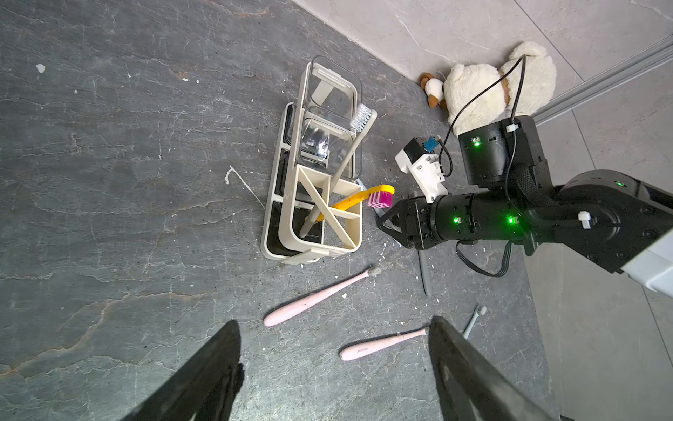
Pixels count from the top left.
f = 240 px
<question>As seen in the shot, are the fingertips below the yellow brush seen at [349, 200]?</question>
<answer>yes</answer>
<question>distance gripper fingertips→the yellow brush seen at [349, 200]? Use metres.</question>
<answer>0.154 m</answer>
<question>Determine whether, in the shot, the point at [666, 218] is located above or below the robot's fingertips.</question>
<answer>above</answer>
